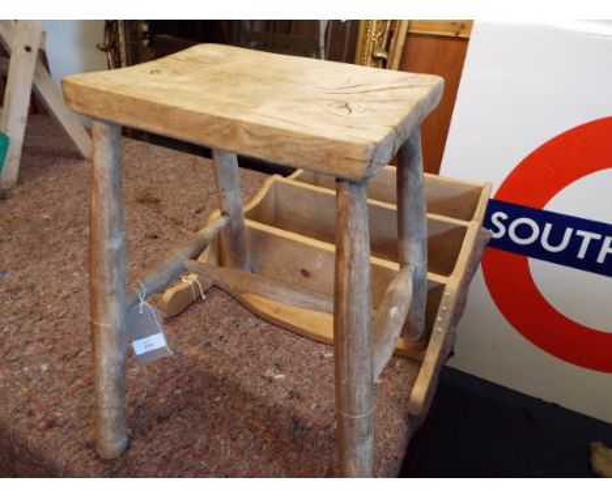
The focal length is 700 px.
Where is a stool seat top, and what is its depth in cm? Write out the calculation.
Position in the image: (264, 105)
Edge pixels: (63, 86), (424, 118)
Apparent span = √((424 - 63)² + (118 - 86)²) = 362 px
Physical span ≈ 35.5 cm
Depth = focal length · physical span / apparent span = 700 · 35.5 / 362 = 68.6 cm
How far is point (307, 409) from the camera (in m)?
0.91
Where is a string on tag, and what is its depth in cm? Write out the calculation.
Position in the image: (144, 303)
Edge pixels: (136, 281), (162, 333)
Apparent span = √((162 - 136)² + (333 - 281)²) = 58 px
Physical span ≈ 7.1 cm
Depth = focal length · physical span / apparent span = 700 · 7.1 / 58 = 85.7 cm
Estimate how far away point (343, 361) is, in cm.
69.1
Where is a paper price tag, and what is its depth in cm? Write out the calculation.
Position in the image: (147, 333)
Edge pixels: (139, 305), (154, 359)
Apparent span = √((154 - 139)² + (359 - 305)²) = 56 px
Physical span ≈ 7.1 cm
Depth = focal length · physical span / apparent span = 700 · 7.1 / 56 = 88.8 cm
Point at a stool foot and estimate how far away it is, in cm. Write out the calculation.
Position in the image: (107, 290)
Edge pixels: (105, 123), (110, 457)
Apparent span = √((110 - 105)² + (457 - 123)²) = 334 px
Physical span ≈ 36.4 cm
Depth = focal length · physical span / apparent span = 700 · 36.4 / 334 = 76.3 cm
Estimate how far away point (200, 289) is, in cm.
109.0
